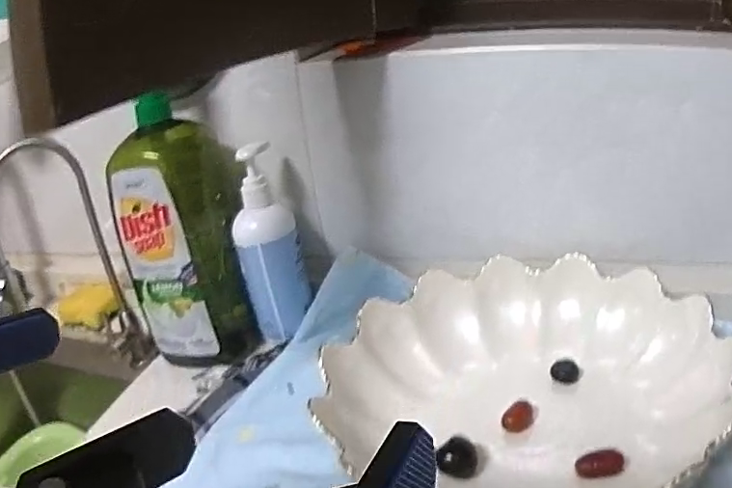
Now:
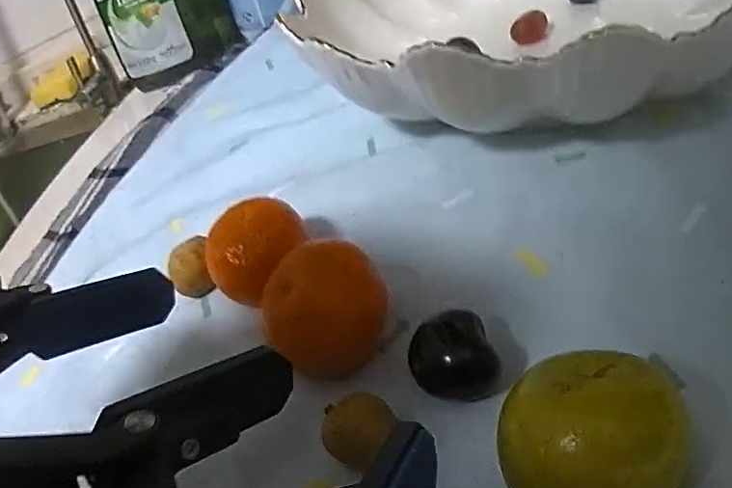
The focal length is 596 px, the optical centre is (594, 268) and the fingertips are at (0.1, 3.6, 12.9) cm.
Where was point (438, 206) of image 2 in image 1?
out of view
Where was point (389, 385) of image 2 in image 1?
out of view
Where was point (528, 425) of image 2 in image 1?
out of view
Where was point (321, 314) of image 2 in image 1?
out of view
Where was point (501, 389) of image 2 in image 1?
out of view
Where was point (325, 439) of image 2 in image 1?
out of view
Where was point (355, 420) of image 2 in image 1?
out of view
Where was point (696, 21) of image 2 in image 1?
[656, 424]
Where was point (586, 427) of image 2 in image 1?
out of view
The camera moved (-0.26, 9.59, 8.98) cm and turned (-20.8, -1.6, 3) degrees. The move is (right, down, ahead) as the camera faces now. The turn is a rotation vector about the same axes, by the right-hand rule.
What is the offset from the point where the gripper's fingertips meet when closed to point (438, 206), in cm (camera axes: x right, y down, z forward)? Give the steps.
Same point in image 1: out of view, so can't triangulate
Depth ~ 24.1 cm
Right of the camera ~ -6.5 cm
Down from the camera ~ -2.6 cm
Offset = (right, down, depth) - fingertips = (-6.5, -2.6, 24.1) - (0.1, 3.6, 12.9) = (-6.6, -6.2, 11.2) cm
Would closing now pinch that exact spot? no
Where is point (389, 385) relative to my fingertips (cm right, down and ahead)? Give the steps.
Same point in image 1: out of view, so can't triangulate
Depth ~ 18.4 cm
Right of the camera ~ -6.7 cm
Down from the camera ~ 3.8 cm
Offset = (right, down, depth) - fingertips = (-6.7, 3.8, 18.4) - (0.1, 3.6, 12.9) = (-6.8, 0.2, 5.5) cm
Would closing now pinch that exact spot? no
